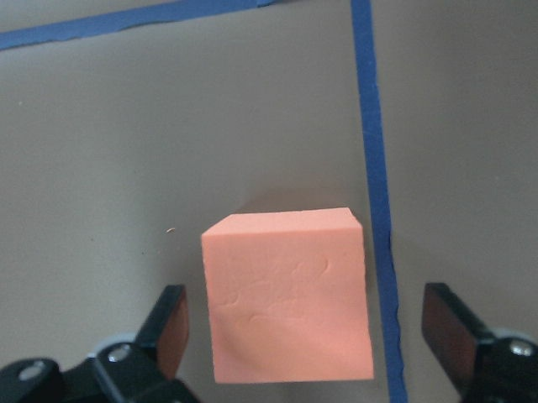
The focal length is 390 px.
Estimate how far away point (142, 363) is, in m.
0.098
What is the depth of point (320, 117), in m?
0.200
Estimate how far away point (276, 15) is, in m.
0.196
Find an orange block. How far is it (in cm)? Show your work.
Pixel: (287, 290)
Opposite edges: (209, 303), (365, 291)
Span in pixels = √((365 − 209)² + (303 − 291)²) = 156 px
True span ≈ 5.9 cm
Distance = focal length × true span / span in pixels = 390 × 5.9 / 156 = 14.8 cm
